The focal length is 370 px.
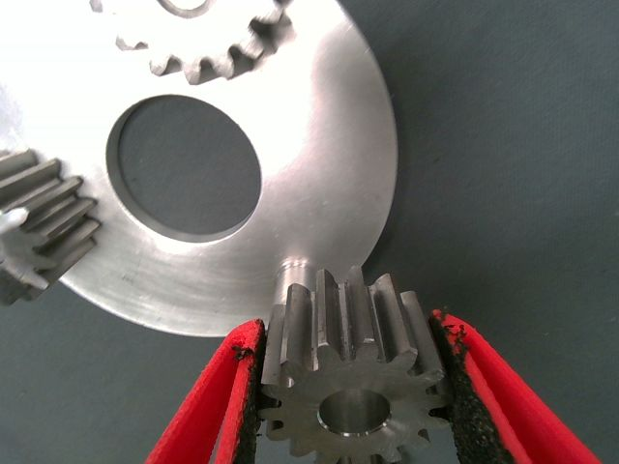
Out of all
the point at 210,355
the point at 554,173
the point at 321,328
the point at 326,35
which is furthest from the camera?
the point at 210,355

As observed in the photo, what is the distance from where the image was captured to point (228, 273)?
5.41 inches

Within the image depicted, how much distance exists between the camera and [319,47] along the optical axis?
4.05 inches

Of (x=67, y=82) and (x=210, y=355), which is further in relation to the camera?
(x=210, y=355)

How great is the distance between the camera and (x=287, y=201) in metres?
0.125

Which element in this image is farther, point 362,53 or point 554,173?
point 554,173

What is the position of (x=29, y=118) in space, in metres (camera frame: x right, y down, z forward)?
(-0.087, -0.033, 0.111)

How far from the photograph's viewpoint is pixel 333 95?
0.109 m

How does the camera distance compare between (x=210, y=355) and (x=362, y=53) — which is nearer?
(x=362, y=53)

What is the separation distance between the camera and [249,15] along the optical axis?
0.255 feet

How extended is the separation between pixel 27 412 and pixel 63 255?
0.133 meters

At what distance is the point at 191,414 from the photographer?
2.53 inches

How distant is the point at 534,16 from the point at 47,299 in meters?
0.202

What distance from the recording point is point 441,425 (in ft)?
0.268

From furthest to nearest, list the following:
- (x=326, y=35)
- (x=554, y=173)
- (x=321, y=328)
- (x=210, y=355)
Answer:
(x=210, y=355) → (x=554, y=173) → (x=326, y=35) → (x=321, y=328)

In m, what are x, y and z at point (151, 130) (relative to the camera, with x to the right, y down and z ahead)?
(-0.053, -0.031, 0.120)

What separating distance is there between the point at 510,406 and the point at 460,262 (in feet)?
0.270

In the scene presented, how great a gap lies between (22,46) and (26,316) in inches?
4.41

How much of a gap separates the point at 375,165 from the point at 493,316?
8.8 centimetres

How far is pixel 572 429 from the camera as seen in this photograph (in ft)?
0.613

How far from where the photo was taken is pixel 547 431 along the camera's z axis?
0.198 feet

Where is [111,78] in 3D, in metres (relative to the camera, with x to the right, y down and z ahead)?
(-0.059, -0.043, 0.107)

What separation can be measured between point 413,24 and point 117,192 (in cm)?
10.7
